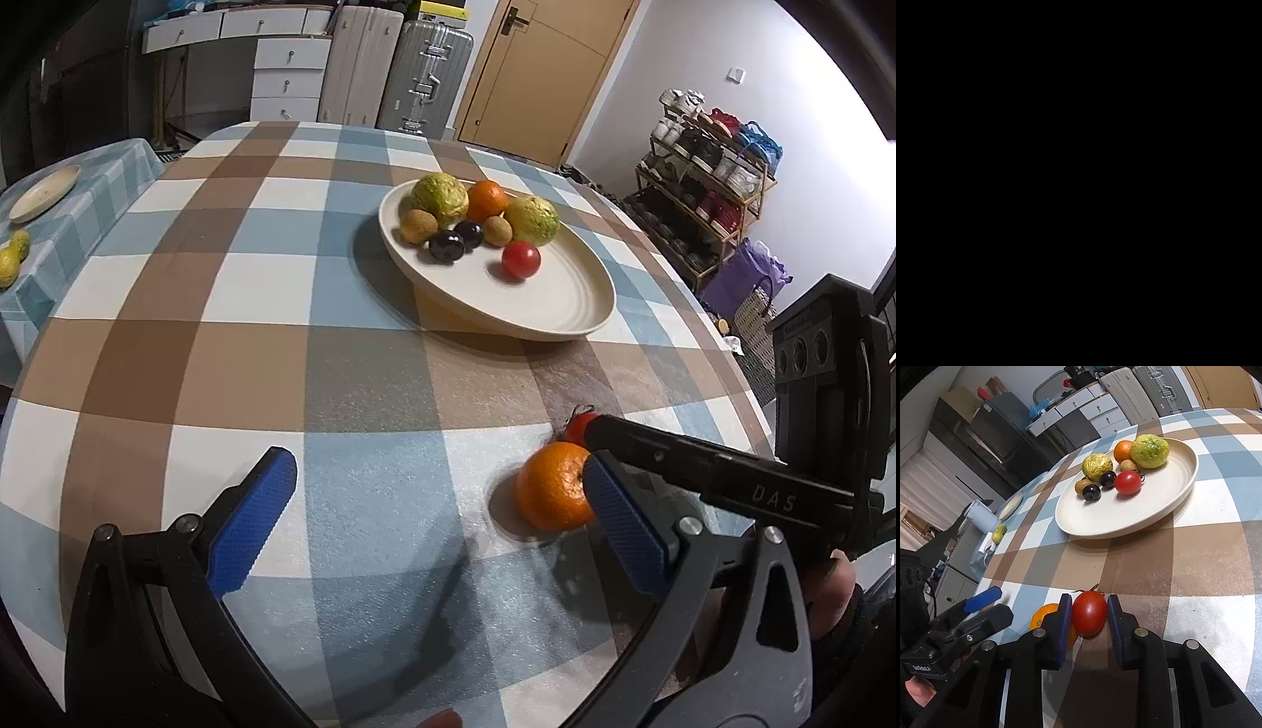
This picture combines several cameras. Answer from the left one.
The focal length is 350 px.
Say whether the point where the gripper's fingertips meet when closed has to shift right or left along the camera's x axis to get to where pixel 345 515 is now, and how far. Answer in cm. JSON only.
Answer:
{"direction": "left", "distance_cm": 3.8}

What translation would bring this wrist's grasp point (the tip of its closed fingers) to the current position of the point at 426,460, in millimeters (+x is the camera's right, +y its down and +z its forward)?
(-6, 16, 22)

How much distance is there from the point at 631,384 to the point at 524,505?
5.96 inches

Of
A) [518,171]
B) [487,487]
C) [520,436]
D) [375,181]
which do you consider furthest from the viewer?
[518,171]

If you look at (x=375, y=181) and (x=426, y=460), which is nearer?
(x=426, y=460)

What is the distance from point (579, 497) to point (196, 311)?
218mm

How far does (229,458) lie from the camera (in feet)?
0.405

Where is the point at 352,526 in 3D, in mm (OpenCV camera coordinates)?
(-35, 71, 123)

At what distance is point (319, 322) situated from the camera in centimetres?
18.4

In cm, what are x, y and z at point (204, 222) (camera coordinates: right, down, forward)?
(-18.5, -10.2, 21.2)

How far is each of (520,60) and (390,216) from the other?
7.509 ft

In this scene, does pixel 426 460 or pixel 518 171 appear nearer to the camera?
pixel 426 460

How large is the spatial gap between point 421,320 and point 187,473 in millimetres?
154

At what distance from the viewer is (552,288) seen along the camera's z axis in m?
0.270

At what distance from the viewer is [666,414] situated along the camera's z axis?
0.221 metres

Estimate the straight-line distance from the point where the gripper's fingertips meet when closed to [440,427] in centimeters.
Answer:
3.5

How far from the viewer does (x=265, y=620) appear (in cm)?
8.7

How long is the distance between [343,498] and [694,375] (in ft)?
1.068

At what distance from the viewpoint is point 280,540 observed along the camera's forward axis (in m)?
0.110

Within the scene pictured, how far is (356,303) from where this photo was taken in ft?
0.662

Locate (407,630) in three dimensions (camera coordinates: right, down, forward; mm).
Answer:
(-12, 109, 100)

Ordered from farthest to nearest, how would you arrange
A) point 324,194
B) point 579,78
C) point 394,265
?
1. point 579,78
2. point 324,194
3. point 394,265

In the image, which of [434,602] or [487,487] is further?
[487,487]

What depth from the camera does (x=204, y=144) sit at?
0.303m

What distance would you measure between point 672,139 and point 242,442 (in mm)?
1906

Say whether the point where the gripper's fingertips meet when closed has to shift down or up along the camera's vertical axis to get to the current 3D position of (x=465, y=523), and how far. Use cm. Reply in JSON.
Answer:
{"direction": "down", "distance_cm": 4.1}

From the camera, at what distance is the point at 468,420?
0.173 m
